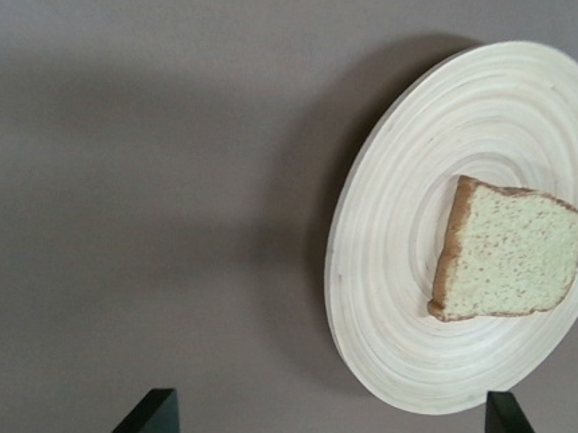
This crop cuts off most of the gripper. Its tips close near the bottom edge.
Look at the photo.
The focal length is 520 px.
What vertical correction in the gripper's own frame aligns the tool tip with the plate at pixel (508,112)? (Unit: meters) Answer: up: 0.129 m
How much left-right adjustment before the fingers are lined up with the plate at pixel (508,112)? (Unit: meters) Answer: right: 0.123 m
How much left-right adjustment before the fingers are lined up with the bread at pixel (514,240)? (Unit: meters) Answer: right: 0.136 m
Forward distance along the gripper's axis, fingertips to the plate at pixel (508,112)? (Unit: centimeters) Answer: 25.7 cm
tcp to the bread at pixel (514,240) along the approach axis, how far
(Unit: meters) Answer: 0.280 m
